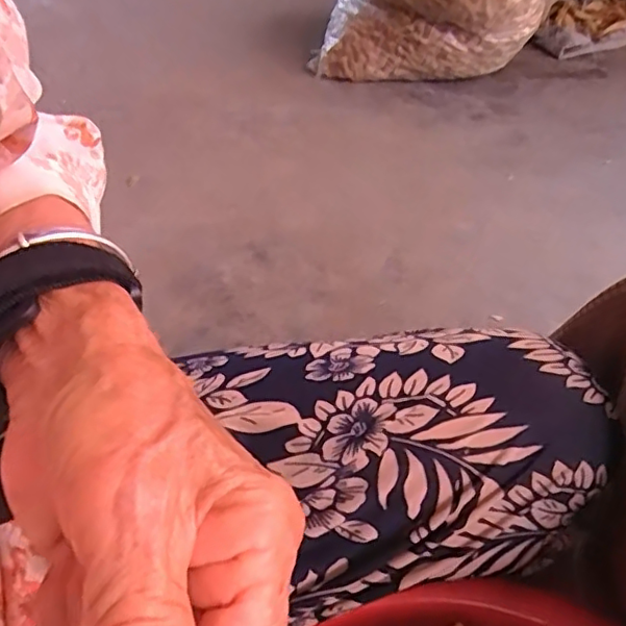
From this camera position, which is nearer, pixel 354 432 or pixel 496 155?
pixel 354 432

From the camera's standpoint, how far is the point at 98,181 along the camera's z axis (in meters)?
0.29

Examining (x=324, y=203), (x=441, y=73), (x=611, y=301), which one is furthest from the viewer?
(x=441, y=73)

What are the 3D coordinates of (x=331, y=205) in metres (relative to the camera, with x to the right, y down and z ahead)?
(0.033, -0.187, 1.033)

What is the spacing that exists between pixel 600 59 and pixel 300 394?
1.46 metres

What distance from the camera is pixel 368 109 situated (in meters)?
1.23

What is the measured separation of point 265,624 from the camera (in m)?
0.15

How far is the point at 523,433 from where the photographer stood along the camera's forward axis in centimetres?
25.9

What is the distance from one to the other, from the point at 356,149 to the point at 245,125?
288 millimetres

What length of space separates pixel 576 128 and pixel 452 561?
44.51 inches

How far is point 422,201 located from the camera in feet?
3.25

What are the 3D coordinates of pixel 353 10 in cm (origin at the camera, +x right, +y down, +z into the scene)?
(9.3, -68.8, 132.5)

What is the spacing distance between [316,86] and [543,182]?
1.871 ft

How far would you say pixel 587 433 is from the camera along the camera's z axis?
0.875 ft

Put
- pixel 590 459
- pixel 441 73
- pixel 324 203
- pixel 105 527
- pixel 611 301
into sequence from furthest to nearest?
1. pixel 441 73
2. pixel 324 203
3. pixel 611 301
4. pixel 590 459
5. pixel 105 527

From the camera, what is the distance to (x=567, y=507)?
0.879 ft

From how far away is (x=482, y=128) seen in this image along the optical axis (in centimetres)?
114.9

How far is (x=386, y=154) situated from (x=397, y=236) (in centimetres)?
24.2

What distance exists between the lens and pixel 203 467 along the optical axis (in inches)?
6.14

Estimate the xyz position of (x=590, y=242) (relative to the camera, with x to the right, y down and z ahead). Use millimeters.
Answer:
(448, -115, 942)

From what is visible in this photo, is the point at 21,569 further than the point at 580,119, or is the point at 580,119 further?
the point at 580,119

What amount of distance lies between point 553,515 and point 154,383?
195 millimetres

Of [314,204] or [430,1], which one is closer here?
[314,204]
